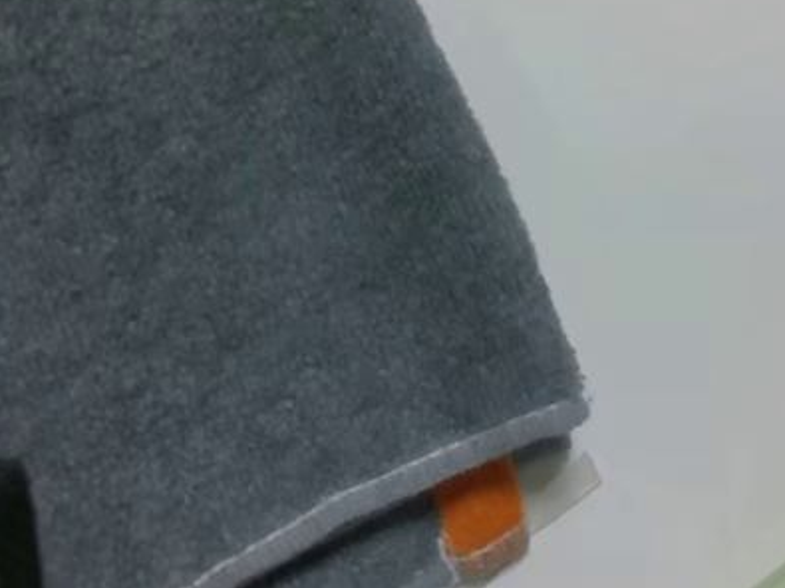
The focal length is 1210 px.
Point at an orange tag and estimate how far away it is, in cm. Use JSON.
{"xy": [483, 509], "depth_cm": 24.2}
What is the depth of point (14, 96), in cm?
22.1
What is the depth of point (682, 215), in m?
0.266
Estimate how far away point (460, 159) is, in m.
0.226
